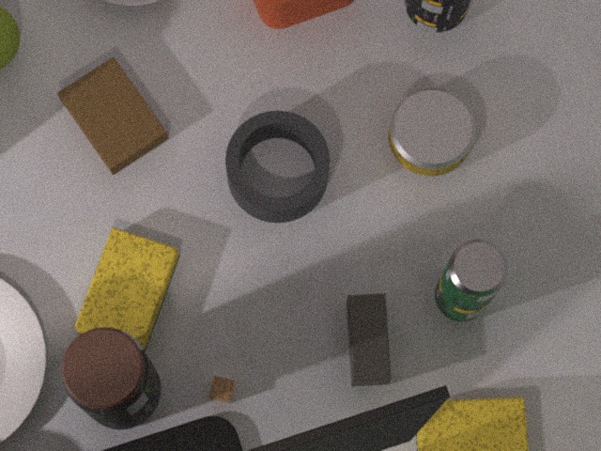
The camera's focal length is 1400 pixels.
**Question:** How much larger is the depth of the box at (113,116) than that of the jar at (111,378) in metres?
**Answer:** 0.20

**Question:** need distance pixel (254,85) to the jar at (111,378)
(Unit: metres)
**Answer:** 0.38

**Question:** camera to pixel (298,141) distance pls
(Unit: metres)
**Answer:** 1.41

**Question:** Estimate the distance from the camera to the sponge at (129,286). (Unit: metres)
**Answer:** 1.35

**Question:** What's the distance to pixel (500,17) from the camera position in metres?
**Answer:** 1.46

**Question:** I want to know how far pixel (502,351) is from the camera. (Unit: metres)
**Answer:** 1.37

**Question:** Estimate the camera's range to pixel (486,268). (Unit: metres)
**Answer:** 1.25

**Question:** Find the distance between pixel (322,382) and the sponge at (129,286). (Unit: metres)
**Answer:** 0.21

